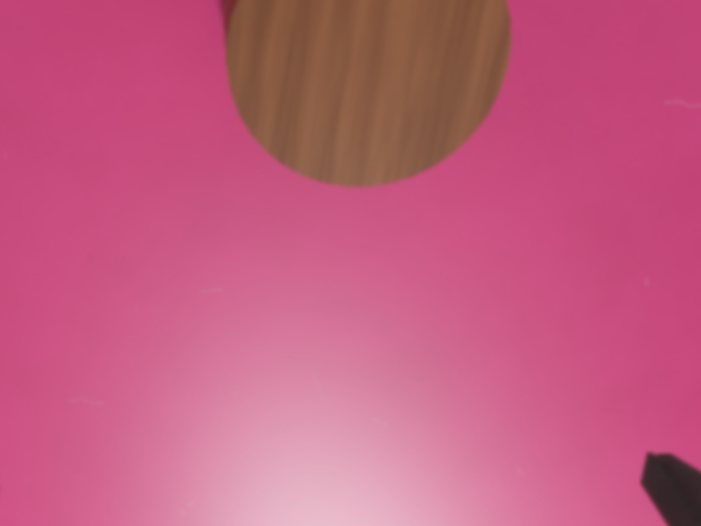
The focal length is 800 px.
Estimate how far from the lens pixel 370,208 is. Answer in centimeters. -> Estimated at 22 cm.
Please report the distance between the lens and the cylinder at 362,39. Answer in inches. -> It's roughly 6 in from the lens.
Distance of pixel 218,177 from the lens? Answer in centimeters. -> Depth: 21 cm.
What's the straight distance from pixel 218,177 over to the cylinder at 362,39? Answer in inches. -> About 3 in.
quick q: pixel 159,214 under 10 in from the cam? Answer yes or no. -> Yes.
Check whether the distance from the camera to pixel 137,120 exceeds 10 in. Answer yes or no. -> No.
